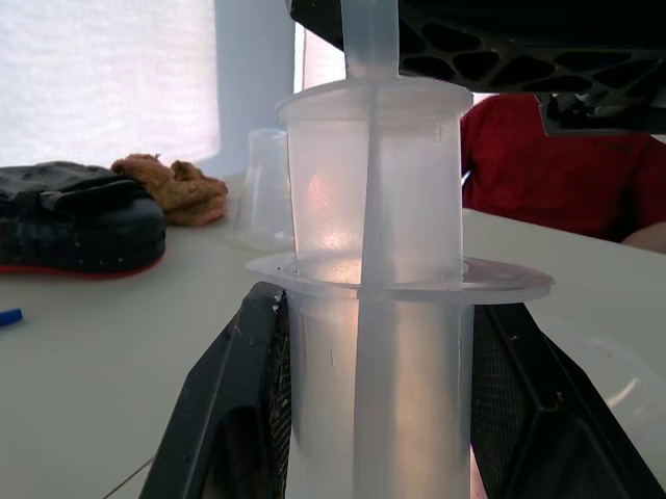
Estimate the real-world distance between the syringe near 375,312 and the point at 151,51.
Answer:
86.3 cm
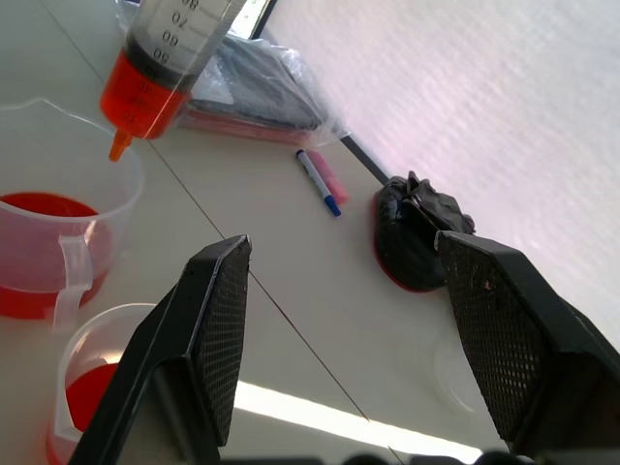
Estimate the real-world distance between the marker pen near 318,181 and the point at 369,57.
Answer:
39.7 cm
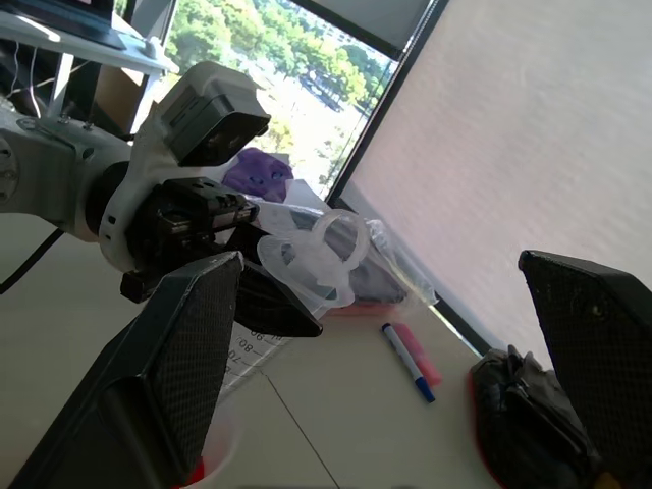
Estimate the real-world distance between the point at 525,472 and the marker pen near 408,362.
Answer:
17.7 cm
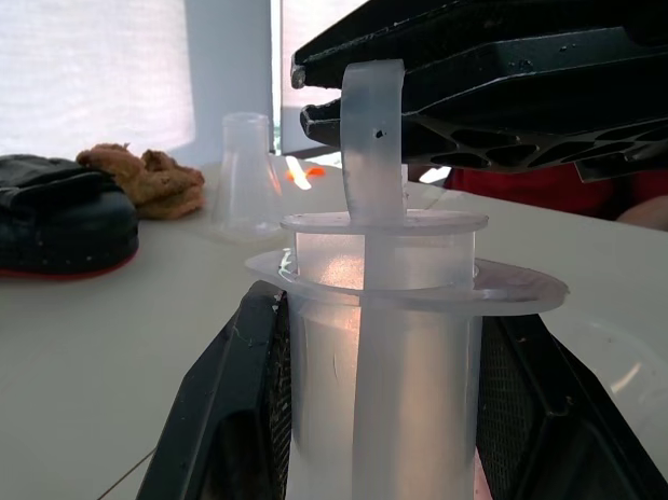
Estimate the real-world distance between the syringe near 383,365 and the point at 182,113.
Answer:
92.5 cm
